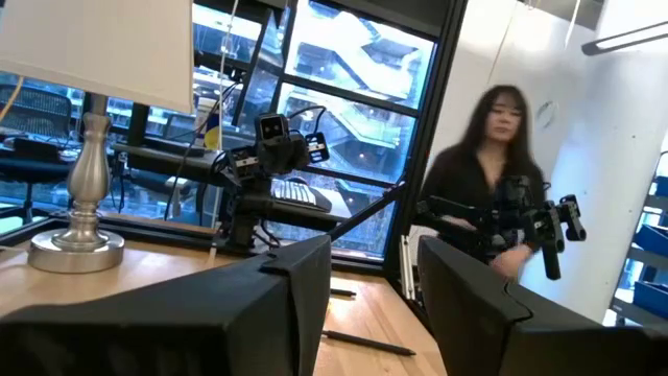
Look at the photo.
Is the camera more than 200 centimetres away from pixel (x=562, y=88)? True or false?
true
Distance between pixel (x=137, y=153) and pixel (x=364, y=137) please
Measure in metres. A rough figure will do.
I'd say 2.55 metres.
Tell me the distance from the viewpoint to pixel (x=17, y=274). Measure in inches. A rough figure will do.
Approximately 19 inches.
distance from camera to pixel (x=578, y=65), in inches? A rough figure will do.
113 inches.
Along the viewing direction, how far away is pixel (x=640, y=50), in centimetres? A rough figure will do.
About 268 centimetres from the camera.
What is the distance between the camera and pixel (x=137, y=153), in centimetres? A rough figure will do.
Depth: 102 centimetres.
